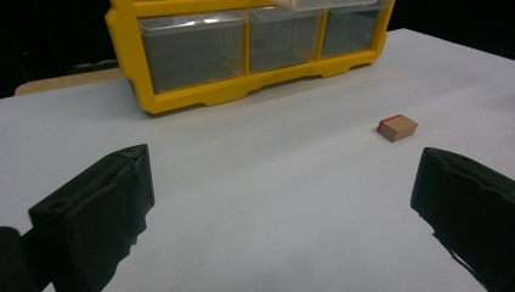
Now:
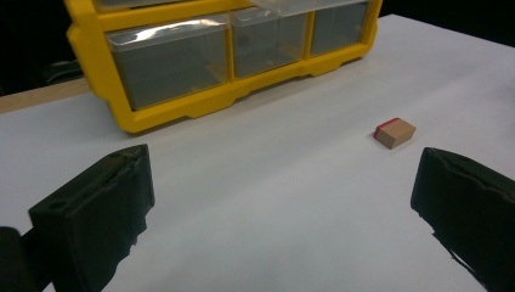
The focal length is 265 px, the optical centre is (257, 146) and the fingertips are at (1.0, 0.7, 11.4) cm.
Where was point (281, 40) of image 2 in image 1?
[294, 43]
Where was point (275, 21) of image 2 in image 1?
[289, 22]
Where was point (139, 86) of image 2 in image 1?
[161, 72]
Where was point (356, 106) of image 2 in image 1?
[362, 104]
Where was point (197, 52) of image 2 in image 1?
[215, 48]
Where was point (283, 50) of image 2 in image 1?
[296, 52]
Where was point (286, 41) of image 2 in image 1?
[299, 44]
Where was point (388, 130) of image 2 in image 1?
[391, 124]
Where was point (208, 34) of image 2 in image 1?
[227, 29]
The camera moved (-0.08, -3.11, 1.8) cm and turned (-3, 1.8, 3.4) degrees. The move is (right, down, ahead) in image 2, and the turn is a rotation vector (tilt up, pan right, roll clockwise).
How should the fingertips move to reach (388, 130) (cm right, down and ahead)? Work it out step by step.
Match in image 1: (391, 124)
Lens distortion: small
Corrected for the turn = (391, 124) rotated by (3, -1.8, -3.4) degrees = (380, 103)
Parallax in y = 103 − 130 = -27 px
Pixels from centre = 103 − 146 = -43 px
Depth = (focal length × move down − pixels from centre × move ahead) ÷ parallax = (265 × (-3.11) − (-43) × 1.8) ÷ (-27) = (-824.15 − (-77.4)) ÷ (-27) = -746.75 ÷ (-27) = 27.7 cm
Right of the camera = (x − centre x) × depth ÷ focal length = (388 − 257) × 27.7 ÷ 265 = 13.7 cm
Down from the camera = (y − centre y) × depth ÷ focal length = (130 − 146) × 27.7 ÷ 265 = -1.7 cm
From the fingertips = (right, down, depth) − fingertips = (13.7, -1.7, 27.7) − (1.0, 0.7, 11.4) = (12.7, -2.4, 16.3) cm
Would closing now pinch that exact spot? no
